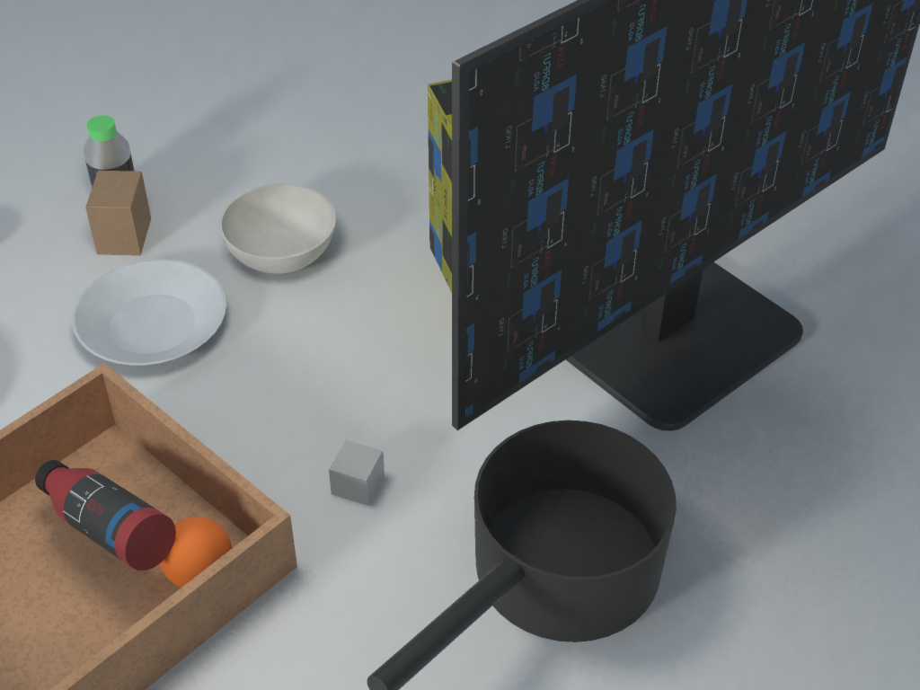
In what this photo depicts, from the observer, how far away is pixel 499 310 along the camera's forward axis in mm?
1152

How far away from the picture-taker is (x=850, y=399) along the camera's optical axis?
4.496 ft

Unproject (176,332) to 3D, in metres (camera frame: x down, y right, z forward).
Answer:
(-0.013, -0.292, 1.425)

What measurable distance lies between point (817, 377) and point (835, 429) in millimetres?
68

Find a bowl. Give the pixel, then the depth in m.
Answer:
(278, 227), 1.537 m

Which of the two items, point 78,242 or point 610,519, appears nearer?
point 610,519

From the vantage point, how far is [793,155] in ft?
4.46

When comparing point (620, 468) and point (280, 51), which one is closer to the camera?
point (620, 468)

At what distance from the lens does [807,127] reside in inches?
52.96

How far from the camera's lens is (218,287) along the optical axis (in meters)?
1.45

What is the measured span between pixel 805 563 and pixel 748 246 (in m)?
0.42

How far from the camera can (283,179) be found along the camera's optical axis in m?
1.61

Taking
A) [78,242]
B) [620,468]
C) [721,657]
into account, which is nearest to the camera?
[721,657]

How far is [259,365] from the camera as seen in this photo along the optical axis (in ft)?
4.59

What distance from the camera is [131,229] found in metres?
1.49

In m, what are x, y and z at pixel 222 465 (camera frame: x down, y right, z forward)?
(0.106, -0.208, 1.211)

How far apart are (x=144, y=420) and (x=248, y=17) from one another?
76.3 cm

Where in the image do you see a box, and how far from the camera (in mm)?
[119,213], 1470 mm

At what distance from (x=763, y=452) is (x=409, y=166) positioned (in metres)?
0.56
